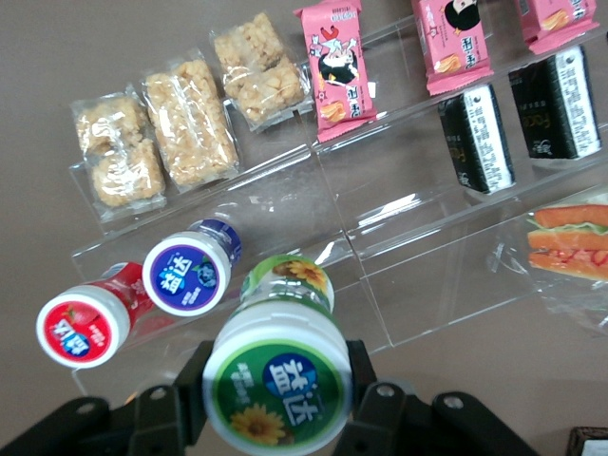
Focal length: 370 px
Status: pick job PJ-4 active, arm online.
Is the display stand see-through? Yes, the stand is clear.
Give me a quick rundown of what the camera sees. A clear tiered display stand holds clear-wrapped snack pieces, pink snack packets and small black packs, with a wrapped sandwich at the right. Red and blue capped containers sit at the lower left. A larger container with a green label is at the bottom, between the black gripper fingers.
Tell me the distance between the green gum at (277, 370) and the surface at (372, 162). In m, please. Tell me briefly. 0.306 m
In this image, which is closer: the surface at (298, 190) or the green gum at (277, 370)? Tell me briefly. The green gum at (277, 370), it seems.
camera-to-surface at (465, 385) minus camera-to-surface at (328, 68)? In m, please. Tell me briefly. The surface at (465, 385) is 0.129 m farther back.
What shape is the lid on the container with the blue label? Round, like a disc.
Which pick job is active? PJ-4
